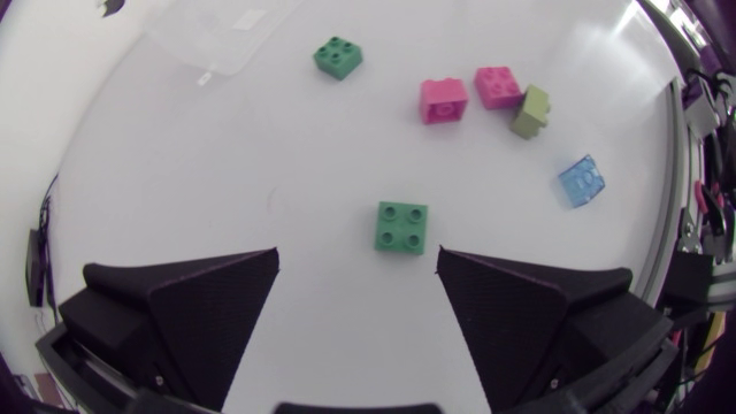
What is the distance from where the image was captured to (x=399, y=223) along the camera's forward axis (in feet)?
0.520

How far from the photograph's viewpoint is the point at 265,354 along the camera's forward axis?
0.544 ft

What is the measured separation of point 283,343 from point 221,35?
0.365m

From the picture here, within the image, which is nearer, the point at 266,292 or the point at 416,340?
the point at 266,292

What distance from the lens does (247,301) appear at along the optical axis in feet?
0.253

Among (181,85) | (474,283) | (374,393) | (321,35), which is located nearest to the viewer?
(474,283)

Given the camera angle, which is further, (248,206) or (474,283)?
(248,206)

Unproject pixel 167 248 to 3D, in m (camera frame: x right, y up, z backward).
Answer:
(-0.187, -0.061, -0.203)

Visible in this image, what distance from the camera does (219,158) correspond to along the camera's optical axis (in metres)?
0.218

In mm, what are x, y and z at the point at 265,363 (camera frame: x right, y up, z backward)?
(-73, -140, -164)

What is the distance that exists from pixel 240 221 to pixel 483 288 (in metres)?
0.185

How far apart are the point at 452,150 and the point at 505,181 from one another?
0.048 m

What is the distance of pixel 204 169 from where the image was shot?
0.218 meters

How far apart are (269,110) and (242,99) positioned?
4.1cm

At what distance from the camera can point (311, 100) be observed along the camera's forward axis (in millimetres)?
218

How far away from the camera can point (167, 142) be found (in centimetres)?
23.8

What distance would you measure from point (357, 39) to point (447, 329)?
266 mm

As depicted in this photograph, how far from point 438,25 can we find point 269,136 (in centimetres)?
20.3

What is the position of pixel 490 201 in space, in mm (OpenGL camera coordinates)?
(98, -10, -173)

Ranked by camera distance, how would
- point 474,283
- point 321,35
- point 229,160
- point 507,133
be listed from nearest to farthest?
1. point 474,283
2. point 507,133
3. point 229,160
4. point 321,35

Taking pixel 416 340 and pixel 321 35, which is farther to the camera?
pixel 321 35

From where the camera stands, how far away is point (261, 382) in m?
0.159

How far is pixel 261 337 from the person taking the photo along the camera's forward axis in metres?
0.170
